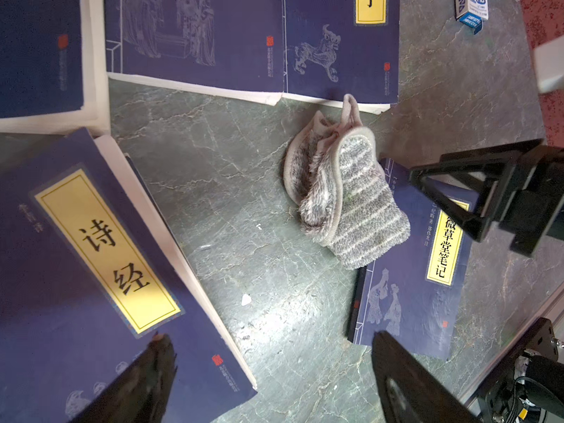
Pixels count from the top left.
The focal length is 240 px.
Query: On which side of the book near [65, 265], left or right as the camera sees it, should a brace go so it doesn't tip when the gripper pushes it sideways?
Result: left
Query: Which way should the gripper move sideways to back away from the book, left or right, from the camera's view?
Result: right
